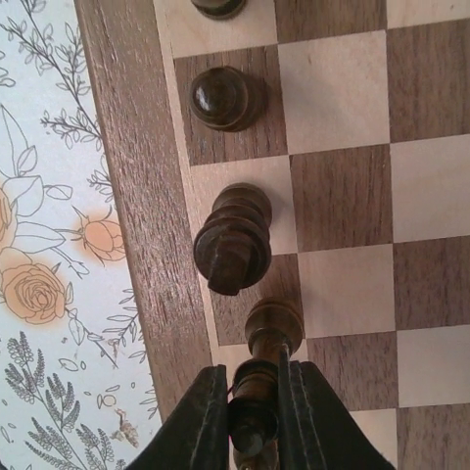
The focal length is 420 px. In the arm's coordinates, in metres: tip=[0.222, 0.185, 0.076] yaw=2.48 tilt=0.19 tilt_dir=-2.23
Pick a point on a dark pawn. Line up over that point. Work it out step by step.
Dark pawn: at (227, 95)
Going straight down, the gripper lands at: (261, 331)
Offset right in the image: about -0.006 m
Offset up in the image: about 0.063 m
Image right, in the arm's axes = (cos(yaw), sin(yaw)) = (cos(2.48), sin(2.48)) = (-0.789, 0.614)
Image up, in the arm's axes = (-sin(yaw), cos(yaw)) = (-0.614, -0.789)
Move = offset right * image right + offset up * image up = -0.006 * (-0.789, 0.614) + 0.063 * (-0.614, -0.789) = (-0.034, -0.053) m
New position = tip + move = (0.222, 0.185) + (-0.034, -0.053) = (0.188, 0.132) m
Length of the move = sqrt((-0.034)^2 + (-0.053)^2) = 0.063 m
Lined up to begin with (within 0.02 m)? 0.063 >= 0.02, so no
